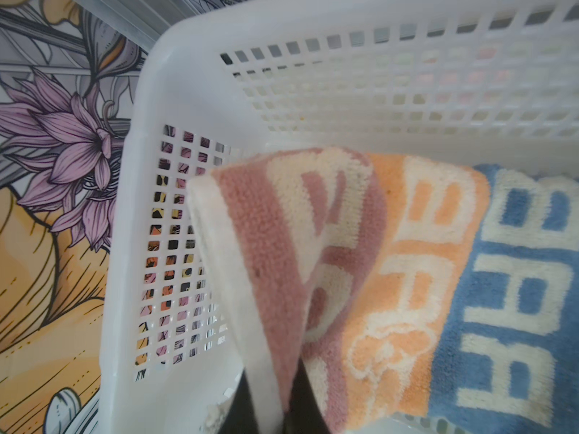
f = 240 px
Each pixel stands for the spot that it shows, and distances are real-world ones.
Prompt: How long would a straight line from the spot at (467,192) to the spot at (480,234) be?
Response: 27 millimeters

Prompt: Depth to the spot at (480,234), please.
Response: 125 millimeters

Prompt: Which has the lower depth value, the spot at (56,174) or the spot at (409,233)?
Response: The spot at (409,233)

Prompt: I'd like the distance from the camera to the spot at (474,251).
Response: 126 millimeters

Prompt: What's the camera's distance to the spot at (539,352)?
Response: 129 millimeters

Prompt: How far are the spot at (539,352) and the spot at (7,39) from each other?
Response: 327 millimeters

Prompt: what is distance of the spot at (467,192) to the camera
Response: 111 millimeters

